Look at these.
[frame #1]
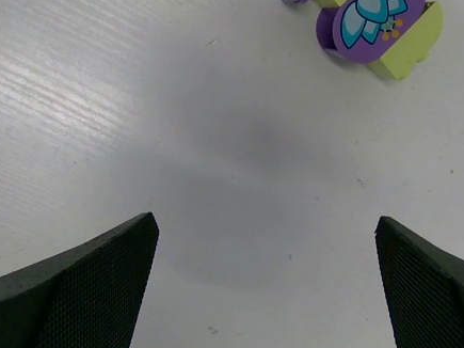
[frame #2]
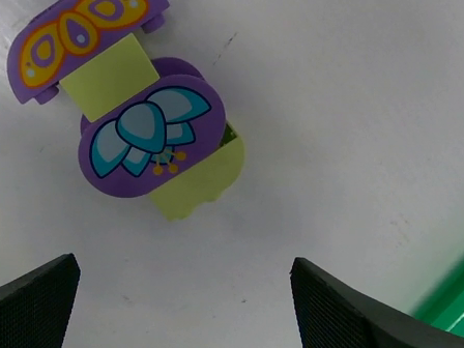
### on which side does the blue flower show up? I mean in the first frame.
right

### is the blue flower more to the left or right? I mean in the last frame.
left

